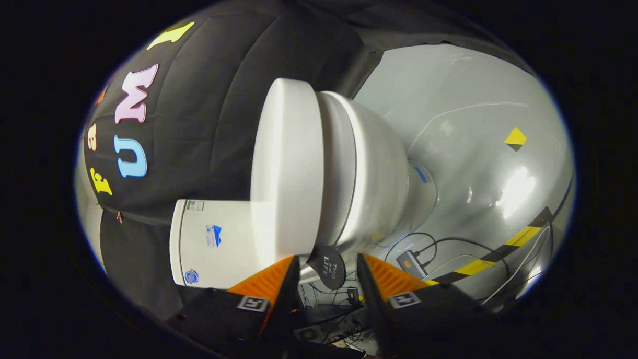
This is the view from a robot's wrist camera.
Estimate the true distance between point <221, 208> and the tank near <213, 241>. Report lengths in centimeters. Number only.
Answer: 12.4
Distance of point <416, 293> from the lens? Report lengths in centimeters. Number only.
Answer: 5.8
Quick one: depth of the tank near <213, 241>? Report lengths in centimeters. Number only.
Answer: 36.5
Which of point <192, 173> and point <261, 293> is at the front, depth-wise?
Answer: point <261, 293>
Guess how far point <421, 111> is from the lens. Report lengths in centimeters. Number only.
Answer: 44.7
Say the depth of point <221, 208>. Report lengths in centimeters. Number only.
Answer: 45.0
distance camera point <380, 94>
Report lengths in centimeters. Number only.
Answer: 59.2
Depth estimate for point <320, 73>, please. Report lengths in centimeters. Number only.
Answer: 62.9
